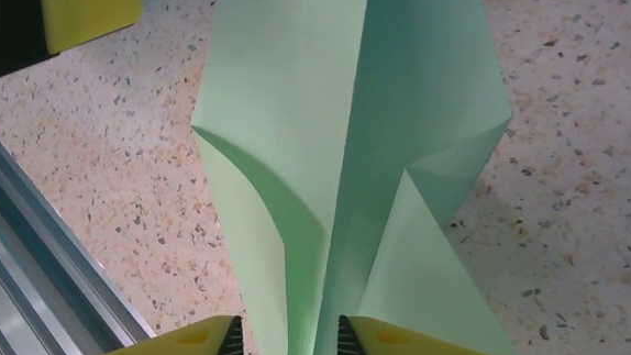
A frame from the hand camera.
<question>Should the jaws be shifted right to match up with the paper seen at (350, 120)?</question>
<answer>yes</answer>
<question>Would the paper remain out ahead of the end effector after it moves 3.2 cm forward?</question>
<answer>yes</answer>
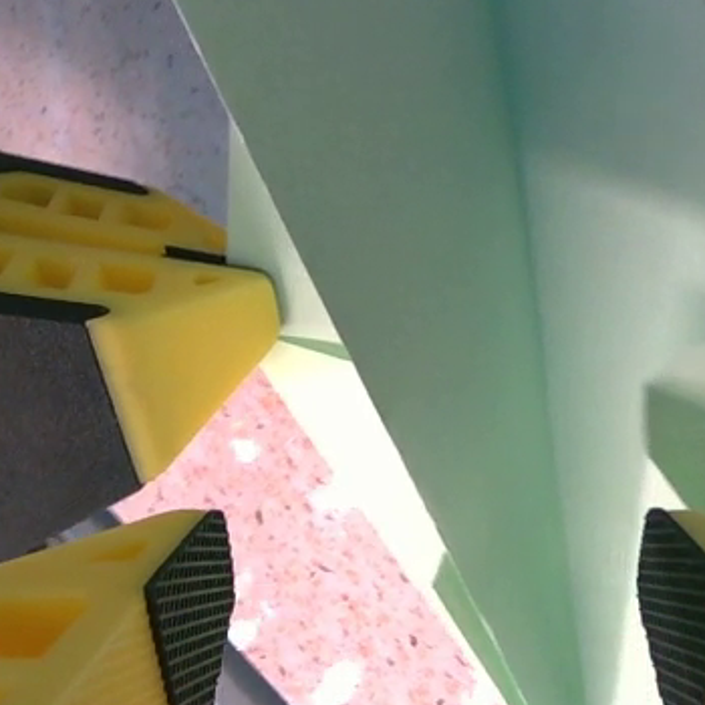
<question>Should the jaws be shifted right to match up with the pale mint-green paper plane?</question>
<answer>yes</answer>
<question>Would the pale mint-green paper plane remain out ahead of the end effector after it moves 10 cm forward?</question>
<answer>no</answer>
